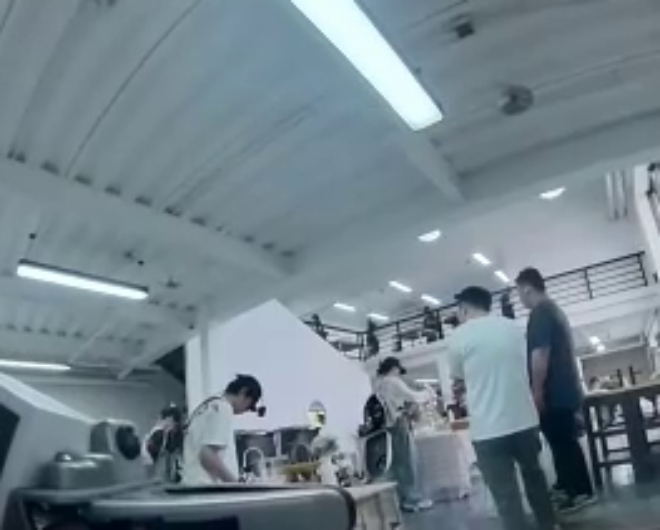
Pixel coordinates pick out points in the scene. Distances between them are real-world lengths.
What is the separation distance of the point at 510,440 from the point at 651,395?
140.6 cm

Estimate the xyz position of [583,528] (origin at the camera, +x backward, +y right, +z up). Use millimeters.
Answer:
(-1547, 1400, -1598)

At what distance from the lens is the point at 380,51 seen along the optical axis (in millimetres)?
1619

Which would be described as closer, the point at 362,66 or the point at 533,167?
the point at 362,66

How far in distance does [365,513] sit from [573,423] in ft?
5.037

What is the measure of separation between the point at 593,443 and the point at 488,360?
4.389 ft

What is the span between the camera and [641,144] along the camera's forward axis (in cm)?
204.2

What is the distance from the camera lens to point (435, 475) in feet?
10.680

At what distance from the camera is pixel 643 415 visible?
6.789ft

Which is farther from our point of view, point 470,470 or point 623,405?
point 470,470

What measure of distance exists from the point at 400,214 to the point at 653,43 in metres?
2.230

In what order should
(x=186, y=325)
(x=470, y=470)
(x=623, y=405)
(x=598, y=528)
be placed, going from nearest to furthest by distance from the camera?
(x=598, y=528) → (x=623, y=405) → (x=470, y=470) → (x=186, y=325)

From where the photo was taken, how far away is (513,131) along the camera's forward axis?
7.963 ft

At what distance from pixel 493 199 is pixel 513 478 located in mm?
2027

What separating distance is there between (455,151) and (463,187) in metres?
0.339

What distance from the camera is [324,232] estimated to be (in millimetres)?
3707

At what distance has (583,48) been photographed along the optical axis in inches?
68.00

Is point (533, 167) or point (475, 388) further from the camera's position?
point (533, 167)

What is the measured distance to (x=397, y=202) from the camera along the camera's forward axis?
10.736ft

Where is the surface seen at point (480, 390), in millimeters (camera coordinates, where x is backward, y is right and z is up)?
(-1996, 835, -721)

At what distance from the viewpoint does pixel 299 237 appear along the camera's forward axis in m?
3.766

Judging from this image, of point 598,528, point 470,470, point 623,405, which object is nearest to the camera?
point 598,528

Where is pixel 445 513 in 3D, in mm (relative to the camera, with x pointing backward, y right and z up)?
(-2701, 824, -2108)
